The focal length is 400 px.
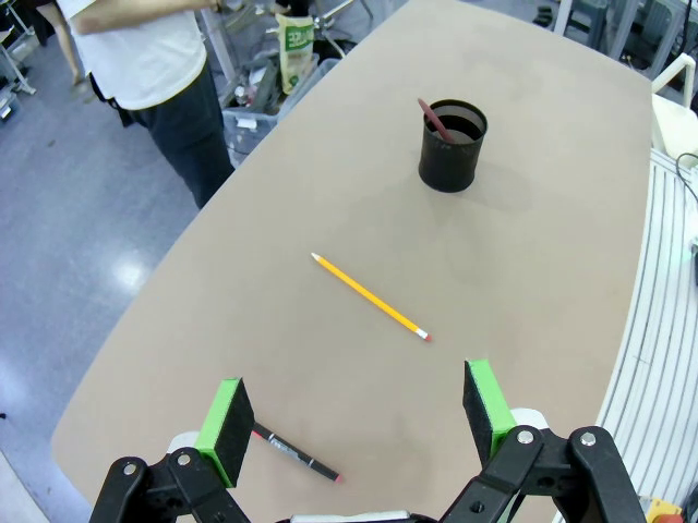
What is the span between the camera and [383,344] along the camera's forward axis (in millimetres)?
452

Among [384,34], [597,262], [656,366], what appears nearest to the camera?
[597,262]

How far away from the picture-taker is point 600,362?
41.5cm

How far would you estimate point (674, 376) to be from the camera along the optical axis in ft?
1.673

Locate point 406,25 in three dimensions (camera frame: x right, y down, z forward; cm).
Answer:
(11.7, -52.5, 73.0)

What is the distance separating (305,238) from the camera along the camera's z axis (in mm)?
522

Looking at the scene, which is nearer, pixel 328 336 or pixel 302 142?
pixel 328 336

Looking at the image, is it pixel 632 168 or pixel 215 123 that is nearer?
pixel 632 168

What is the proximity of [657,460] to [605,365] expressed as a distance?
0.273 m

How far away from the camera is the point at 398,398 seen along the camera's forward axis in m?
0.424

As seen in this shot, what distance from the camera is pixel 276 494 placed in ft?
1.265

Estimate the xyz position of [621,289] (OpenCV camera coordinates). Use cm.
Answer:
(36.7, 2.6, 45.2)

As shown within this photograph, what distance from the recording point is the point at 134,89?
721 millimetres

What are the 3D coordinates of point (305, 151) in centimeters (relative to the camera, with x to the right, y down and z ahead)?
(-7.0, -18.3, 58.8)

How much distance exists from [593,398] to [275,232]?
46.5cm

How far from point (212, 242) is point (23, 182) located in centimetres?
262.9

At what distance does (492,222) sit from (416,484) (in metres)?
0.344

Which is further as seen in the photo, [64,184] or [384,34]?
[64,184]

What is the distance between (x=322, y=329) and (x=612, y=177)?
510 millimetres

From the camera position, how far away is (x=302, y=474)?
0.394 metres

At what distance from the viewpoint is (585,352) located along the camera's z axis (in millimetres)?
423

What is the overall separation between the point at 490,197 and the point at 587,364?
0.262m

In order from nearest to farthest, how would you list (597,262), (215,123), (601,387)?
1. (601,387)
2. (597,262)
3. (215,123)
